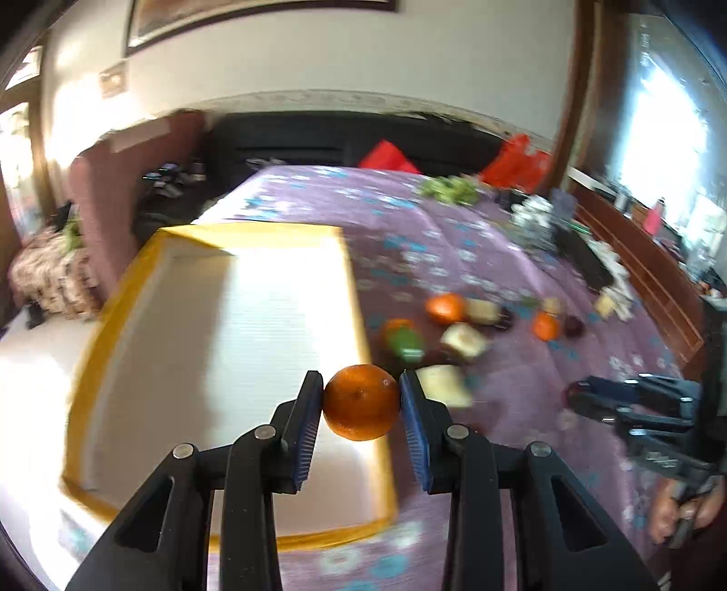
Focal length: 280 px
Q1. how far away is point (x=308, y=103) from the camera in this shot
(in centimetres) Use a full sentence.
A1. Point (x=308, y=103) lies at roughly 128.2 centimetres from the camera.

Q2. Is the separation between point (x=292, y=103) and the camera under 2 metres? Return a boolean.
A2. true

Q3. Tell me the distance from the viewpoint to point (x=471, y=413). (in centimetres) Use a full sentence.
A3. Along the camera's viewing axis, point (x=471, y=413) is 20.6 centimetres out.

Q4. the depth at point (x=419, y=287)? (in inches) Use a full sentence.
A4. Seen from the camera, point (x=419, y=287) lies at a depth of 12.6 inches.

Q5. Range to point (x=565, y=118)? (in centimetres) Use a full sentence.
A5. In camera coordinates, point (x=565, y=118) has a depth of 102.3 centimetres.

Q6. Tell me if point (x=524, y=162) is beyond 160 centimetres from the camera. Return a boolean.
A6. false

